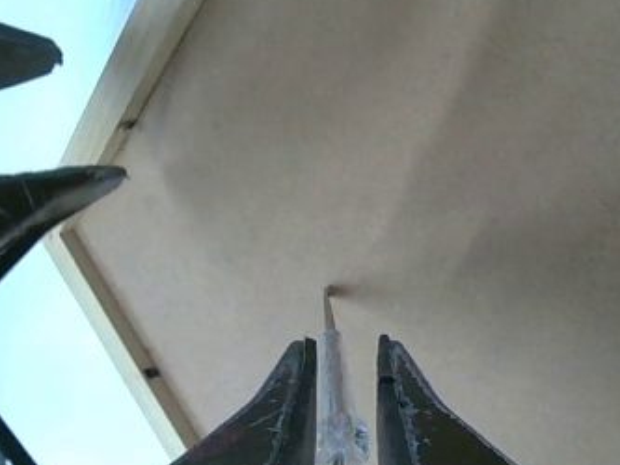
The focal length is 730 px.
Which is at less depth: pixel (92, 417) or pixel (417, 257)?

Pixel (417, 257) is in front.

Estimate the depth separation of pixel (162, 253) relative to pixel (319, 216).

Pixel (162, 253) sits 5.7 cm further back.

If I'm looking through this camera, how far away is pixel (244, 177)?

Around 22.0 cm.

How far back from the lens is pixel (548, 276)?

I'd estimate 15.9 cm.

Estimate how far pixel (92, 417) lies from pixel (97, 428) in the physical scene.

They're about 0.6 cm apart.

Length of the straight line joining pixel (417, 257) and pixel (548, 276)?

approx 3.5 cm

